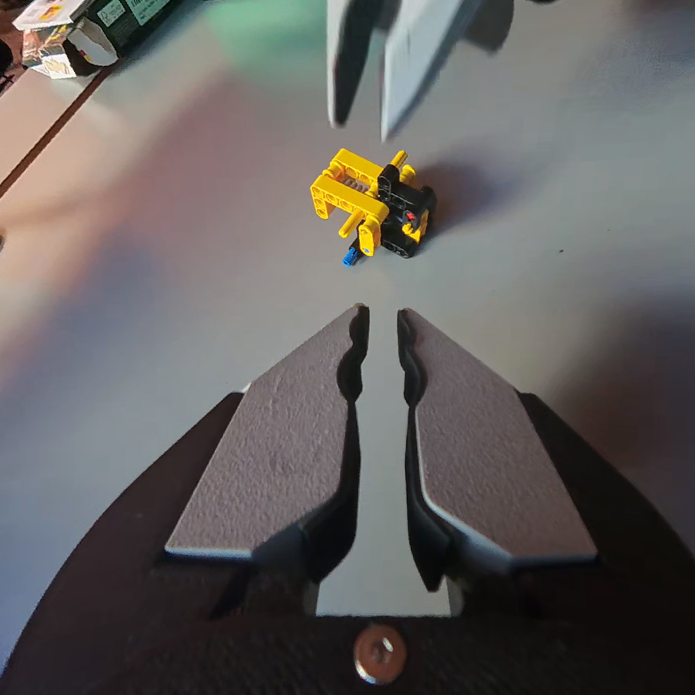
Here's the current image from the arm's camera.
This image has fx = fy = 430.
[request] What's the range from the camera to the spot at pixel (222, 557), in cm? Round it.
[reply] Estimated at 7 cm.
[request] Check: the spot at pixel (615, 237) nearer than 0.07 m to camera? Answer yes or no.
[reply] No
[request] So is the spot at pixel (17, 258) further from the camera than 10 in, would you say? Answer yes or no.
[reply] Yes
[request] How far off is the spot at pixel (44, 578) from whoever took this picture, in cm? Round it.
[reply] 20 cm or so.
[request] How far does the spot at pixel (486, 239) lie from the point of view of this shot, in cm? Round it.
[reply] About 20 cm from the camera.
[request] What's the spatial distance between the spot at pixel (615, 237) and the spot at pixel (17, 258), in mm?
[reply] I'd say 399 mm.
